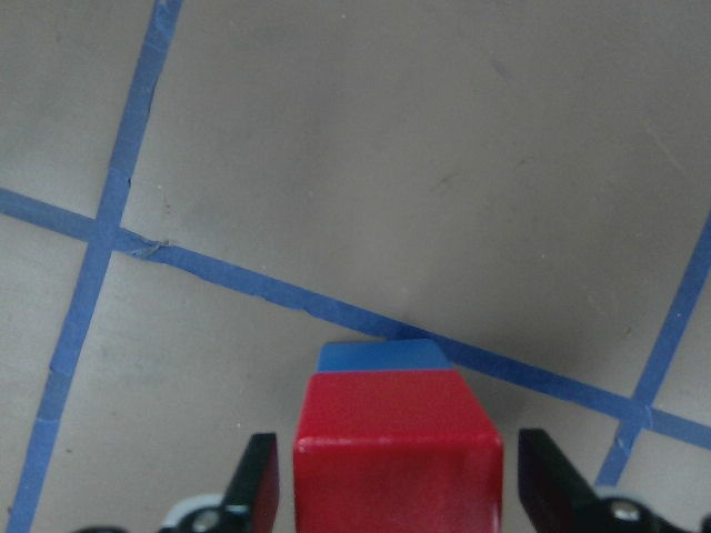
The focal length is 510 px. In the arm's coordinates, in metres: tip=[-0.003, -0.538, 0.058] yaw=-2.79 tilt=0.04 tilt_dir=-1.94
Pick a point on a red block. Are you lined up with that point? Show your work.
Red block: at (396, 466)
Where the gripper would land: (396, 455)
Error right in the picture ≈ -0.003 m
Error up in the picture ≈ 0.013 m, after correcting for the viewing angle (in raw pixels, the point is below the landing spot)
Picture right, in the arm's axes = (cos(yaw), sin(yaw)) = (cos(-2.79), sin(-2.79)) = (-0.939, -0.344)
Picture up, in the arm's axes = (-sin(yaw), cos(yaw)) = (0.344, -0.939)
Move = error right × picture right + error up × picture up = -0.003 × (-0.939, -0.344) + 0.013 × (0.344, -0.939) = (0.007, -0.011) m
Target = tip + move = (-0.003, -0.538) + (0.007, -0.011) = (0.004, -0.549) m
Length of the move = √(0.007² + (-0.011)²) = 0.013 m
Lined up (within 0.02 m)? 0.013 < 0.02, so yes
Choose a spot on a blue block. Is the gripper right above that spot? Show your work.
Blue block: at (384, 354)
Where the gripper would land: (396, 455)
Error right in the picture ≈ -0.001 m
Error up in the picture ≈ 0.023 m
Picture right, in the arm's axes = (cos(yaw), sin(yaw)) = (cos(-2.79), sin(-2.79)) = (-0.939, -0.344)
Picture up, in the arm's axes = (-sin(yaw), cos(yaw)) = (0.344, -0.939)
Move = error right × picture right + error up × picture up = -0.001 × (-0.939, -0.344) + 0.023 × (0.344, -0.939) = (0.009, -0.021) m
Target = tip + move = (-0.003, -0.538) + (0.009, -0.021) = (0.006, -0.559) m
Length of the move = √(0.009² + (-0.021)²) = 0.023 m
Lined up (within 0.02 m)? 0.023 ≥ 0.02, so no
